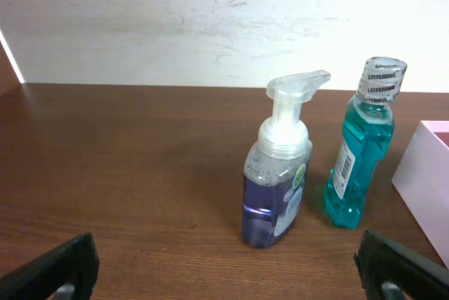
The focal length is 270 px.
Q: Estimate depth: the teal bottle at (368, 120).
[A] 22mm
[B] 48mm
[C] 105mm
[D] 230mm
A: [D]
Q: Is the teal bottle at (368, 120) sitting left or right of the fingertips?
[A] right
[B] left
A: [A]
